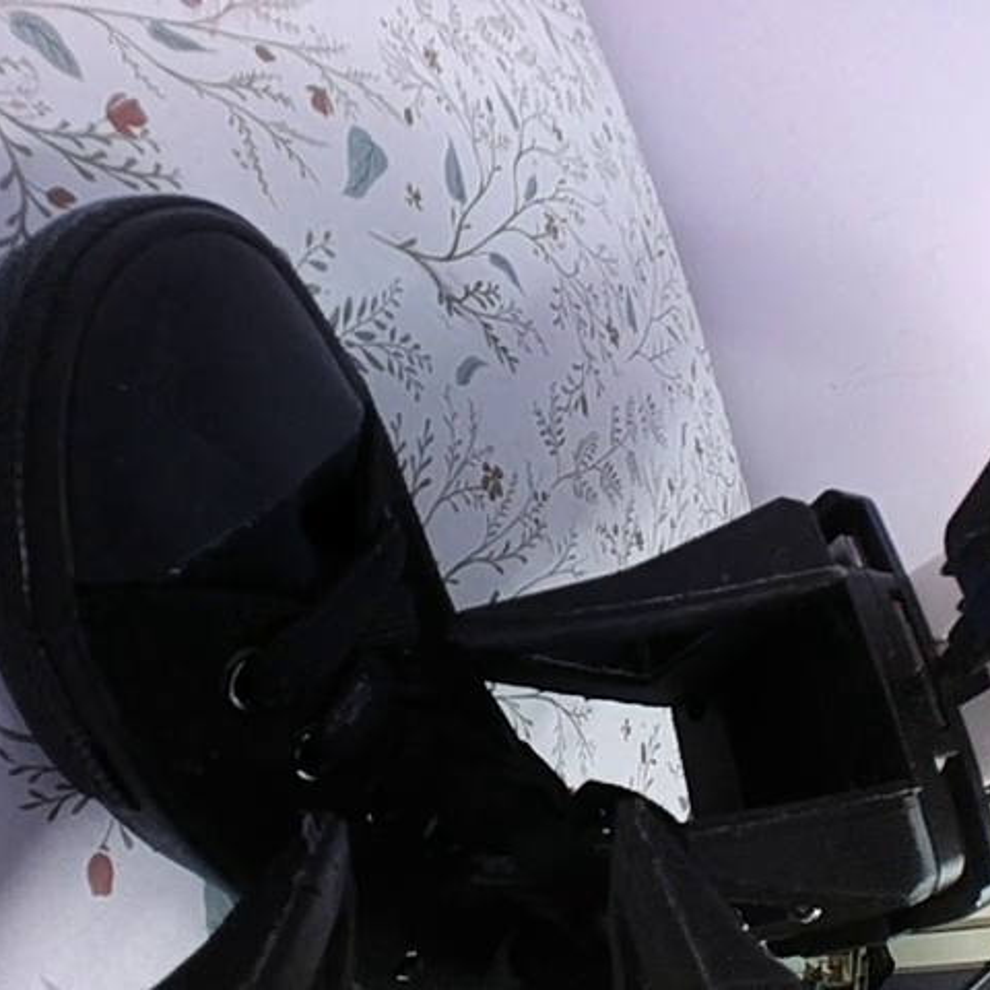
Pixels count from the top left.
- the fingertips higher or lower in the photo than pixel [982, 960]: Higher.
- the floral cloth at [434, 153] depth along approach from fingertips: 21.5 cm.
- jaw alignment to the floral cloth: 1.9 cm to the left and 9.5 cm up.
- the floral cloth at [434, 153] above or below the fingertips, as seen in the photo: Above.
